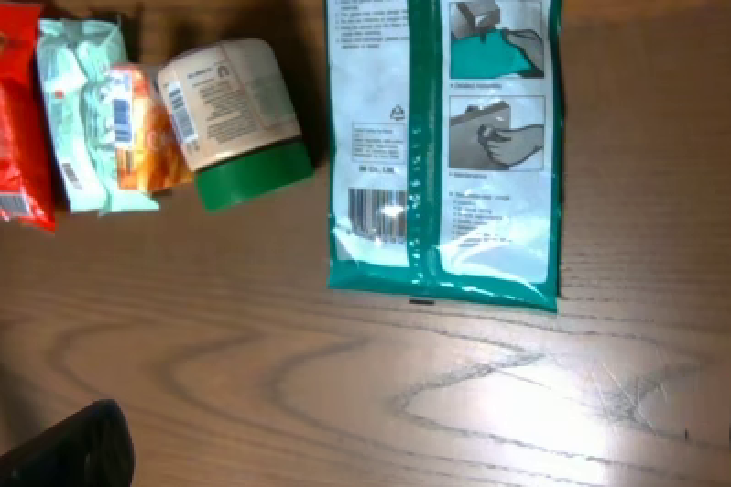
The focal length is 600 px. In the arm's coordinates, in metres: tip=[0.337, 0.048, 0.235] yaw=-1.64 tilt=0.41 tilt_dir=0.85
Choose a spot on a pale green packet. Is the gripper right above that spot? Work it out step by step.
Pale green packet: at (81, 50)
Spot straight below the gripper: (565, 208)
Error right in the picture ~ -0.304 m
Error up in the picture ~ 0.088 m
Picture right, in the arm's axes = (cos(yaw), sin(yaw)) = (cos(-1.64), sin(-1.64)) = (-0.069, -0.998)
Picture up, in the arm's axes = (-sin(yaw), cos(yaw)) = (0.998, -0.069)
Move = error right * picture right + error up * picture up = -0.304 * (-0.069, -0.998) + 0.088 * (0.998, -0.069) = (0.109, 0.297) m
New position = tip + move = (0.337, 0.048) + (0.109, 0.297) = (0.446, 0.345) m
Distance to move = sqrt(0.109**2 + 0.297**2) = 0.316 m
Lined up (within 0.02 m)? 0.316 >= 0.02, so no
